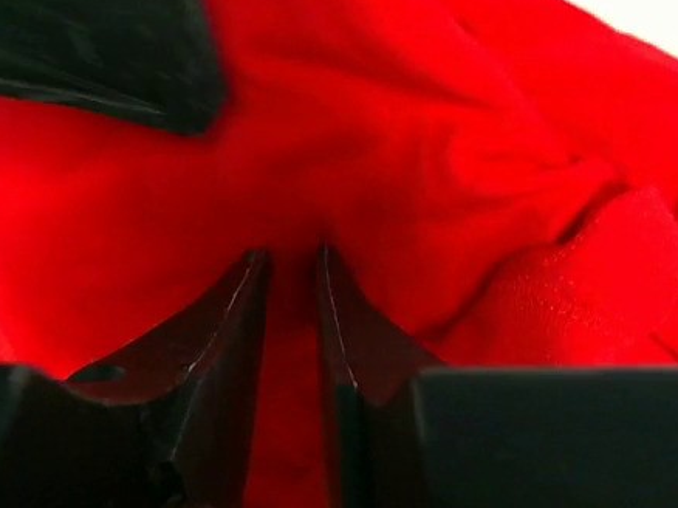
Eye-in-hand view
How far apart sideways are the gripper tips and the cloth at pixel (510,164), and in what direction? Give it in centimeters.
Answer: It comes to 5.0 centimeters to the right.
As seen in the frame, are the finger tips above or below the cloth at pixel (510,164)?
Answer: In the frame, the finger tips are below the cloth at pixel (510,164).
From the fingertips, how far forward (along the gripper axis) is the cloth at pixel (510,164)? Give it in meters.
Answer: Roughly 0.011 meters.
